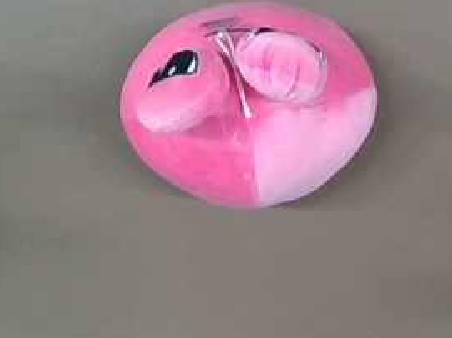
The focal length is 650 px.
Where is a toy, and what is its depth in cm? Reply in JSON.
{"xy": [251, 99], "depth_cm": 40.4}
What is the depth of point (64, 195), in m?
0.587
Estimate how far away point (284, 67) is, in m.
0.366
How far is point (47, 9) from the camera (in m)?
0.542
